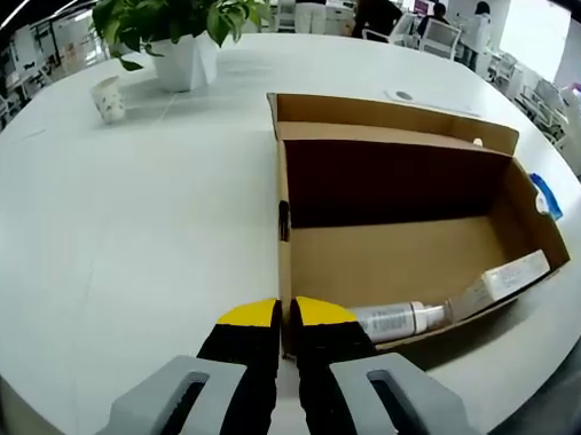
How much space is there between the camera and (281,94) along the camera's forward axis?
29.5 cm

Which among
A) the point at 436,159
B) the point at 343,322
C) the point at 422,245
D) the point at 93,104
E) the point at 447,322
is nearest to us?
the point at 343,322

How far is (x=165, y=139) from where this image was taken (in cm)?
32.7

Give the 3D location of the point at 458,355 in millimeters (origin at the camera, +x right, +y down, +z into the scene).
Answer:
(158, 136, 159)

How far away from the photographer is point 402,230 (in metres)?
0.24

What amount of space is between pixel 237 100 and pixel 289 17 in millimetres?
2784

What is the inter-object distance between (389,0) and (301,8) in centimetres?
98.4

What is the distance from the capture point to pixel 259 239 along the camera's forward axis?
0.23m

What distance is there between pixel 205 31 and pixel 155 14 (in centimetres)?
11.4

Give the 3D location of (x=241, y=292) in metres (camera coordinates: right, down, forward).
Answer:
(-0.042, 0.066, 0.201)

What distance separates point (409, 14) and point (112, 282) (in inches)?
113.35

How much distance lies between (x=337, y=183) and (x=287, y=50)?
2.002 feet

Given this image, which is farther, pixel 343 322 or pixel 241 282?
pixel 241 282

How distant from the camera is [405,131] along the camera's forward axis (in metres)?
0.32

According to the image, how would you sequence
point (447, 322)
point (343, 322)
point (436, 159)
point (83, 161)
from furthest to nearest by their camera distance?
point (83, 161), point (436, 159), point (447, 322), point (343, 322)

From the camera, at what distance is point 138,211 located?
0.805 ft

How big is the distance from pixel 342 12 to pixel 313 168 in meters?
3.10

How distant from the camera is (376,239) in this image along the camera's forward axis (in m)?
0.23

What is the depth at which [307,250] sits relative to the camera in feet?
0.74

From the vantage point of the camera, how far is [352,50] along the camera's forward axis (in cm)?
64.7

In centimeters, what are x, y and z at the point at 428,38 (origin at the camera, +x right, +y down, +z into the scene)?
(160.8, -198.8, 185.3)

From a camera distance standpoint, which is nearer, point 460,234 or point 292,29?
point 460,234
